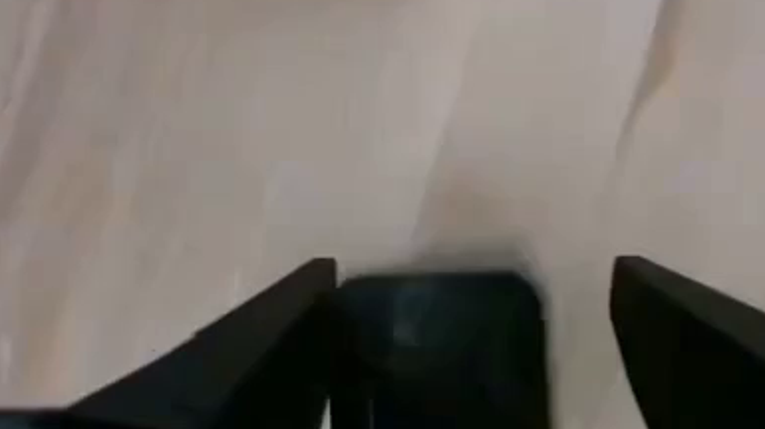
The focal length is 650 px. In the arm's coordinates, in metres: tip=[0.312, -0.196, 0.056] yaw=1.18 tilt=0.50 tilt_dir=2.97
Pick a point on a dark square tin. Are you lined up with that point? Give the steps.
Dark square tin: at (442, 388)
Going straight down, the gripper lands at: (458, 287)
Error right in the image ≈ -0.001 m
Error up in the image ≈ -0.012 m
Image right, in the arm's axes = (cos(yaw), sin(yaw)) = (cos(1.18), sin(1.18)) = (0.381, 0.925)
Image up, in the arm's axes = (-sin(yaw), cos(yaw)) = (-0.925, 0.381)
Move = error right · image right + error up · image up = -0.001 · (0.381, 0.925) + (-0.012) · (-0.925, 0.381) = (0.011, -0.005) m
Goal = tip + move = (0.312, -0.196) + (0.011, -0.005) = (0.323, -0.201) m
Length of the move = √(0.011² + (-0.005)²) = 0.012 m
Lined up (within 0.02 m)? 0.012 < 0.02, so yes
